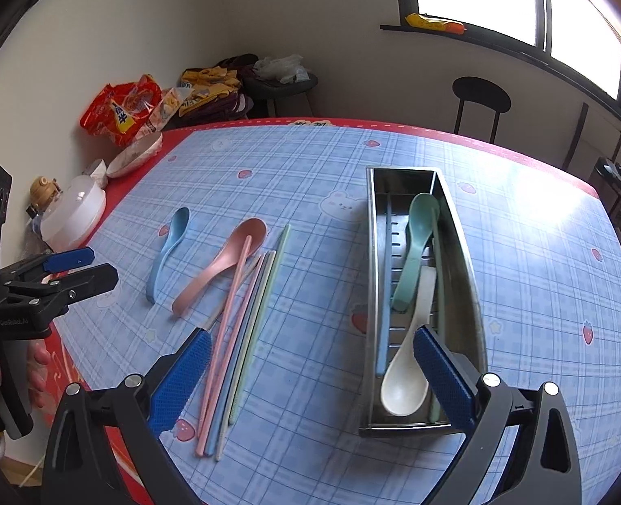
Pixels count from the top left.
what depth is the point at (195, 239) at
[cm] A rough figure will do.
32cm from the camera.

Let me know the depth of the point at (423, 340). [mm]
Roughly 97mm from the viewpoint.

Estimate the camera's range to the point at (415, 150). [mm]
The depth is 374mm.

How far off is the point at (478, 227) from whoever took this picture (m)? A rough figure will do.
Looks like 0.26m.

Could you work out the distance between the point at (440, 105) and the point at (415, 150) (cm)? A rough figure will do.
Approximately 82cm.

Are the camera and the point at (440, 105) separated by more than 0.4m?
Yes.

